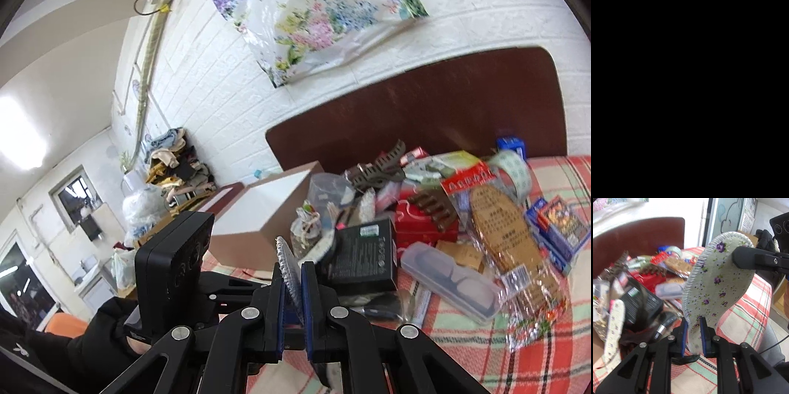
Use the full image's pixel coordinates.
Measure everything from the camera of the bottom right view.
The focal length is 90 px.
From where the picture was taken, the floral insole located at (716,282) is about 0.094 metres away.
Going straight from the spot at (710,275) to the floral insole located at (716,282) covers 0.013 metres.
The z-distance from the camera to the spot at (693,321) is 0.116 metres.
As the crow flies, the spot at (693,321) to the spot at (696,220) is 0.705 metres.
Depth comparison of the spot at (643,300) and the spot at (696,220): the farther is the spot at (696,220).
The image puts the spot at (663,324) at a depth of 0.198 metres.
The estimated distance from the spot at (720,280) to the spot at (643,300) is 0.163 metres.
